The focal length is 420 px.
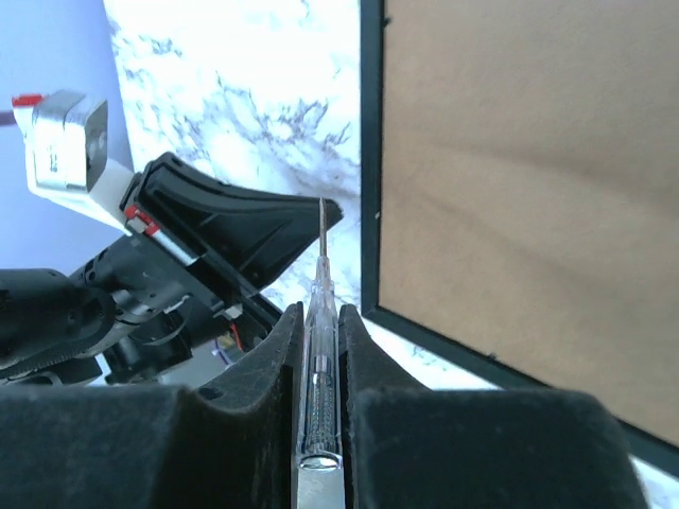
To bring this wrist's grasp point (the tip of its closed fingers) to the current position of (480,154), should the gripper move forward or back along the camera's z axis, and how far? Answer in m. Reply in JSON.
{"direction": "forward", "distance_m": 0.068}

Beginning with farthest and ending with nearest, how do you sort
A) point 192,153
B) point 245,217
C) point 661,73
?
point 192,153 > point 245,217 > point 661,73

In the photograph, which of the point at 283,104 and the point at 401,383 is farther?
the point at 283,104

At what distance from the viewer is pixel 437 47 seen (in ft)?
0.701

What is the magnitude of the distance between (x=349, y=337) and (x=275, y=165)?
284 mm

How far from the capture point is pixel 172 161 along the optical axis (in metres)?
0.264

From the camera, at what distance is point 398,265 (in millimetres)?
288

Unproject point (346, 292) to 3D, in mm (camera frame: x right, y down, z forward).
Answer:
(3, 29, 353)

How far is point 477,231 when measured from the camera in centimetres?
23.3

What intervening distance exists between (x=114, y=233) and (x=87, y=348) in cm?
49.5

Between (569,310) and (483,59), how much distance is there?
132mm

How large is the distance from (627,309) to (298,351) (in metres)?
0.169

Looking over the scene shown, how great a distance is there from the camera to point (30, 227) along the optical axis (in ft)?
1.977

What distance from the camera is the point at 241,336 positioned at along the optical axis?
0.524 meters

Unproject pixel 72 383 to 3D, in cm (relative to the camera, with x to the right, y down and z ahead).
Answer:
(-19.1, 8.9, 29.0)

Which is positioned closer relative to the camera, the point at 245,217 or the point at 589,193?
the point at 589,193

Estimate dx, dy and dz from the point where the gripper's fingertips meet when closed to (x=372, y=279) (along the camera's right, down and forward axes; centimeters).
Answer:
(2.8, -0.3, 15.9)

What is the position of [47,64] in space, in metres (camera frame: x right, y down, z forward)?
(-0.376, -0.246, 0.522)

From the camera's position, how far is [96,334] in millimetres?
261

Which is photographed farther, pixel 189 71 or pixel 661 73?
pixel 189 71

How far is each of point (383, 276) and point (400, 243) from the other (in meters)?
0.035

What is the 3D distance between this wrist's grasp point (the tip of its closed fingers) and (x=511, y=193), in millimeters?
123

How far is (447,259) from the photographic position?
0.836 feet

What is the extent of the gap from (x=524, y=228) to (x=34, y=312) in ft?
0.865

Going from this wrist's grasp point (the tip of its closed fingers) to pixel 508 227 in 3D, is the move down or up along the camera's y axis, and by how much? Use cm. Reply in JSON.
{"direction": "up", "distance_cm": 3.5}

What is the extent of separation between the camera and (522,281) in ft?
0.735

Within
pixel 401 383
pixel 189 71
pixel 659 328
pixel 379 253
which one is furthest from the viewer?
pixel 189 71
